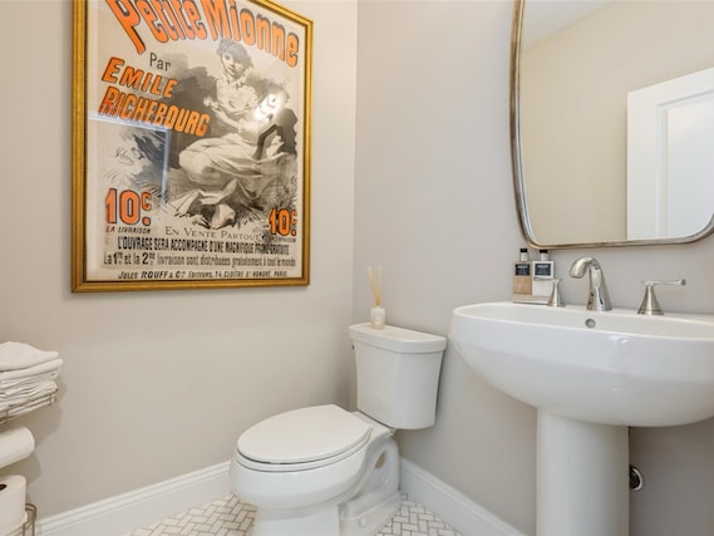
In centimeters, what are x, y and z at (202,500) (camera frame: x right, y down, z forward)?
(-63, 94, 151)

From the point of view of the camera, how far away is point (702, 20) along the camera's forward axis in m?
0.90

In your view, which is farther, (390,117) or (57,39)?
(390,117)

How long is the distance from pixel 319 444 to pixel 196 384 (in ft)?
2.09

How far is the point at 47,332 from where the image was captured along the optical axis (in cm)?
121

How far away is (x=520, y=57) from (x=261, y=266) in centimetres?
123

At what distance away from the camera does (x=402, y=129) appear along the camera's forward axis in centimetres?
165

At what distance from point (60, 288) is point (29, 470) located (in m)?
0.59

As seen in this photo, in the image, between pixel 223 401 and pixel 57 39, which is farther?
pixel 223 401

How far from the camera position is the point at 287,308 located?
68.2 inches

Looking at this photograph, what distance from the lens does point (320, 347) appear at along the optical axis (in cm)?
184

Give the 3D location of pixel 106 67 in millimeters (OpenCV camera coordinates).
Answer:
(-853, -682, 1261)

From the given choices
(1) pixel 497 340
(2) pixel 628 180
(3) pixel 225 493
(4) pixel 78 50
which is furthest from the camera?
(3) pixel 225 493

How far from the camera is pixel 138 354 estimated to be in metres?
1.38

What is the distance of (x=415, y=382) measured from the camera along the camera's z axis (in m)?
1.41

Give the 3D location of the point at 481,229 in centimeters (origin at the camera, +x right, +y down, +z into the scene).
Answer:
(44, -14, 134)

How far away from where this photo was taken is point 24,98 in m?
1.16

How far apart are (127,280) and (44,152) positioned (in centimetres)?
48

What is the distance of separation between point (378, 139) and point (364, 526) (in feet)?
5.25

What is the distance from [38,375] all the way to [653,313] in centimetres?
163

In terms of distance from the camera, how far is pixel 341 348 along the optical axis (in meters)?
1.91

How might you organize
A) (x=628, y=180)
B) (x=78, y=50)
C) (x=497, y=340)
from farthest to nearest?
1. (x=78, y=50)
2. (x=628, y=180)
3. (x=497, y=340)
